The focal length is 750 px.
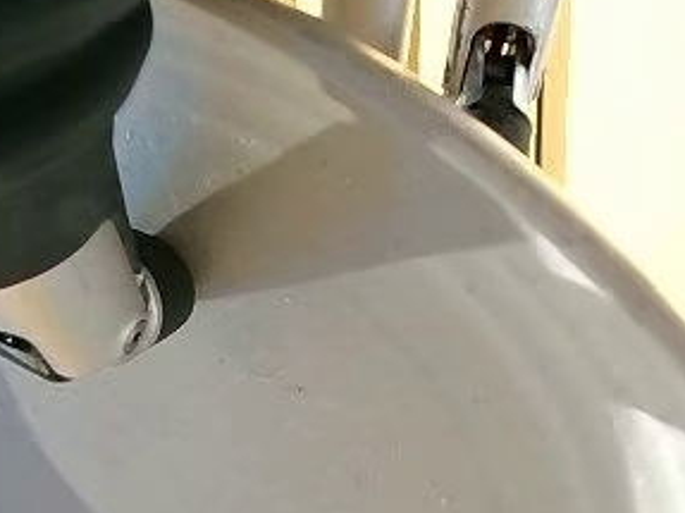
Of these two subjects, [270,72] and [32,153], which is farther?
[270,72]

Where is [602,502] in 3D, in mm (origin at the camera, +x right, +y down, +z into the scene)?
(38, 36, 113)

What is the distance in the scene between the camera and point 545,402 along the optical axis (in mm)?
107

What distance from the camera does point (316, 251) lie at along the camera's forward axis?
0.110 m

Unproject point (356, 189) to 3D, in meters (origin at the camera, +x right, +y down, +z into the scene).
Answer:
(0.002, -0.008, 0.095)

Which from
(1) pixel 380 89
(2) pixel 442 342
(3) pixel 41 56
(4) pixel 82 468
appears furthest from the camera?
(4) pixel 82 468

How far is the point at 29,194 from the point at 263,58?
3.1 centimetres

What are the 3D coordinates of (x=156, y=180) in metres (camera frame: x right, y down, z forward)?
(-0.028, -0.012, 0.113)

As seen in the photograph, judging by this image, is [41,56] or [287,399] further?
[287,399]

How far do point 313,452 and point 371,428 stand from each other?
15 millimetres

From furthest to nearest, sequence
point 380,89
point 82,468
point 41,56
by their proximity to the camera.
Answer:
1. point 82,468
2. point 380,89
3. point 41,56

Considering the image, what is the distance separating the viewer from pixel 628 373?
9.1 cm

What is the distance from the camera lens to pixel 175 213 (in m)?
0.118

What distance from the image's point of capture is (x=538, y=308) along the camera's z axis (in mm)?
93

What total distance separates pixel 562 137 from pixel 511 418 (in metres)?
0.800

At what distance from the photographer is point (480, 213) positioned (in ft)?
0.284

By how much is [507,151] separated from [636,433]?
0.043 m

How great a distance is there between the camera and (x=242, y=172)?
10.5 centimetres

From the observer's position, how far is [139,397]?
0.483 feet

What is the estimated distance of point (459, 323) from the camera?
0.346 feet

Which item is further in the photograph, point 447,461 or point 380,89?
point 447,461

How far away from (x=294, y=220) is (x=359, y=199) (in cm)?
1.4

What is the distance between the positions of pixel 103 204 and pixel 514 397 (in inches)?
2.57
